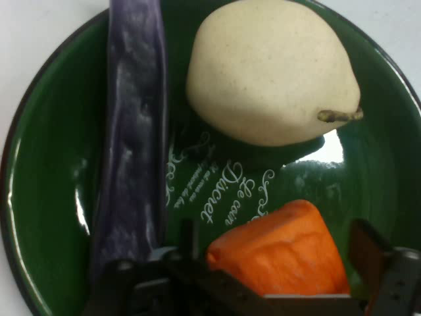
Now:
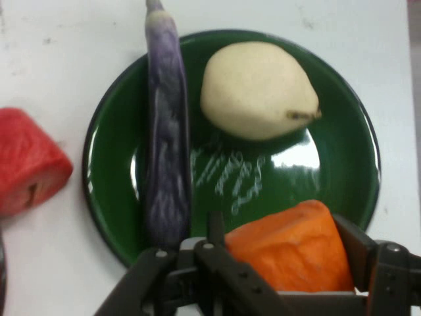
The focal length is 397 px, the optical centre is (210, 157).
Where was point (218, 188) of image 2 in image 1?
[206, 213]
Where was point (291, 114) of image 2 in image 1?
[325, 114]
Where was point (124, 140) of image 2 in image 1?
[72, 136]
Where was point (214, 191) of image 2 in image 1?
[199, 216]
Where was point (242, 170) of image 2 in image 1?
[241, 189]
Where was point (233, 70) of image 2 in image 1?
[240, 40]
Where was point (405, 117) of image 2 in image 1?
out of view
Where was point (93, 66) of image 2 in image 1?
[34, 25]
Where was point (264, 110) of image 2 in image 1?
[283, 107]
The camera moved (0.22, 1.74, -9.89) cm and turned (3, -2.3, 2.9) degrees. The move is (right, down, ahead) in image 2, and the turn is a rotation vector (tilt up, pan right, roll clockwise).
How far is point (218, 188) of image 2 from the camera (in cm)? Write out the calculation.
In image 1: (206, 213)
Lens distortion: small
Corrected for the turn = (206, 213) rotated by (-3, 2.3, -2.9) degrees = (225, 234)
Disparity in y = 234 − 188 = 46 px
Pixels from centre = 234 − 157 = 77 px
Depth = (focal length × move down − pixels from centre × move ahead) / disparity = (397 × 1.74 − 77 × (-9.89)) / 46 = (690.78 − (-761.53)) / 46 = 1452.31 / 46 = 31.6 cm
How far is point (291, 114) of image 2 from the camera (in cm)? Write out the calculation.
In image 1: (325, 114)
Lens distortion: small
Corrected for the turn = (325, 114) rotated by (-3, 2.3, -2.9) degrees = (340, 128)
Disparity in x = 340 − 291 = 49 px
Pixels from centre = 340 − 210 = 130 px
Depth = (focal length × move right − pixels from centre × move ahead) / disparity = (397 × 0.22 − 130 × (-9.89)) / 49 = (87.34 − (-1285.7)) / 49 = 1373.04 / 49 = 28.0 cm
